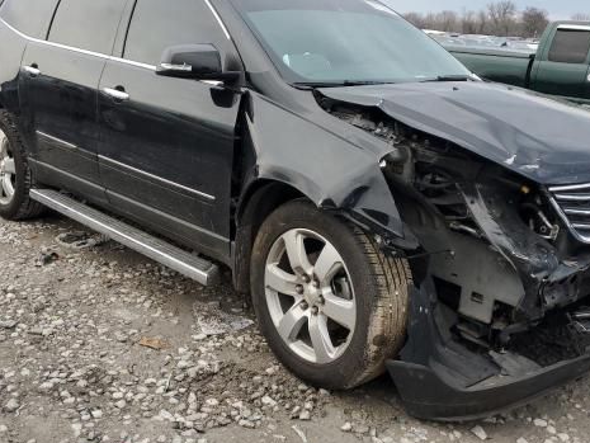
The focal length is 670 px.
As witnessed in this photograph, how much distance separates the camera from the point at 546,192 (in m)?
2.60

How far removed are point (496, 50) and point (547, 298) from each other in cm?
787

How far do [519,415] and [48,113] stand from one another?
135 inches

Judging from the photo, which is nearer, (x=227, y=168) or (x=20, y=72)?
(x=227, y=168)

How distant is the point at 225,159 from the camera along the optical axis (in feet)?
10.7

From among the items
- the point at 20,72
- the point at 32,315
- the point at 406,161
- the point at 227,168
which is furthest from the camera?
the point at 20,72

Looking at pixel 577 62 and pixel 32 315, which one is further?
pixel 577 62

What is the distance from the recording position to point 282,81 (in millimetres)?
3127

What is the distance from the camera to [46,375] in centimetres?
324

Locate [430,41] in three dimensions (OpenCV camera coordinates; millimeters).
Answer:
(901, -1196, 4356)

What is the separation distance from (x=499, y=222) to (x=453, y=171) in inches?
11.0

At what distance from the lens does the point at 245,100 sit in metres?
3.20

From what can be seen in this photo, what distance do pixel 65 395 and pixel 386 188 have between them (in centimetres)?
172

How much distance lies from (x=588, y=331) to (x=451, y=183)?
0.80 metres

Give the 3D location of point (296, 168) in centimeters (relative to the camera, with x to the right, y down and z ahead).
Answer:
(1, -23, 288)

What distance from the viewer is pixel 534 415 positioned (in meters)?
3.02

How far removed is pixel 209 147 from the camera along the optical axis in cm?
333

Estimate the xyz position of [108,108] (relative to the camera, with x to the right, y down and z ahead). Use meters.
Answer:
(-1.09, -0.66, 3.92)

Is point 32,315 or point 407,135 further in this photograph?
point 32,315

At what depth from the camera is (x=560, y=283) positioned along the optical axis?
2.55 meters

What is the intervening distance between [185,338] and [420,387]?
4.66 ft

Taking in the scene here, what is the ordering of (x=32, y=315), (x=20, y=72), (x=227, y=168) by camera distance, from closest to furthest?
(x=227, y=168) → (x=32, y=315) → (x=20, y=72)

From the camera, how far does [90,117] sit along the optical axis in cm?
410
